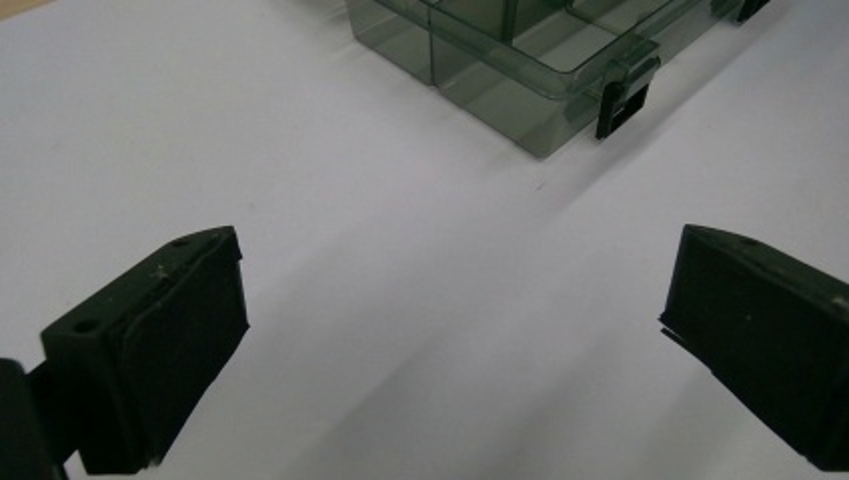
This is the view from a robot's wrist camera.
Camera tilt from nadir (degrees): 33
